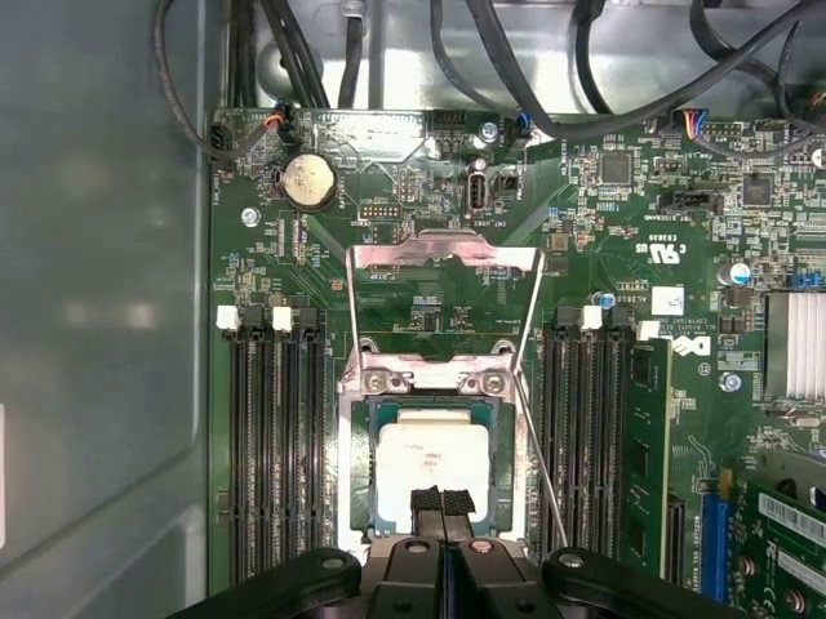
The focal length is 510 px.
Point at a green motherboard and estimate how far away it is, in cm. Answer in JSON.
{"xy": [478, 329], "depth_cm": 20.9}
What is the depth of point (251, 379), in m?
0.20
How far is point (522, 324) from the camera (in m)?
0.21
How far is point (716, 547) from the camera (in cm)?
20.2
